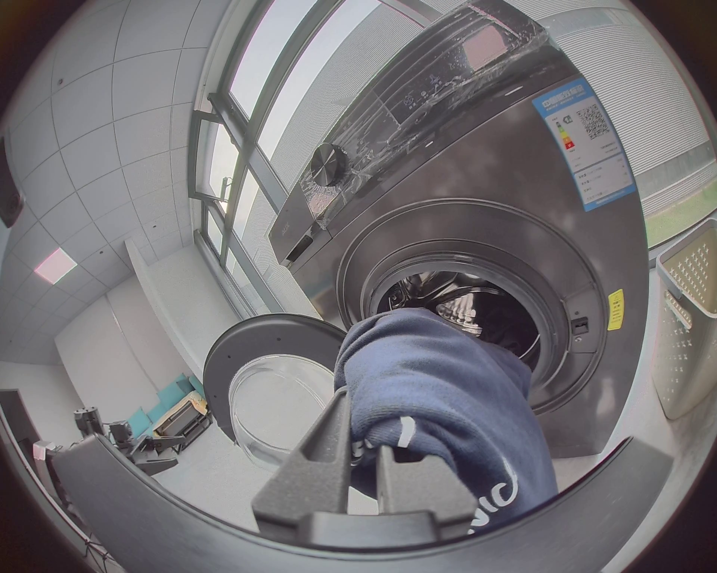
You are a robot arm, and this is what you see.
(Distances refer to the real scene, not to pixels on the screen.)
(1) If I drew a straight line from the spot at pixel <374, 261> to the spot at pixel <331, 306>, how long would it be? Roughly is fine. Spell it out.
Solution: eighteen centimetres
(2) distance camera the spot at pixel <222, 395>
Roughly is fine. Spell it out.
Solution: thirty-six centimetres
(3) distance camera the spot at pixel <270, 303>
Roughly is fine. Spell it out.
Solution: two hundred fifty-five centimetres
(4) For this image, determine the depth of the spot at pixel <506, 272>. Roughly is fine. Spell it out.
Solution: nineteen centimetres
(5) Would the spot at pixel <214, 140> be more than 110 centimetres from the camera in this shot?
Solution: yep
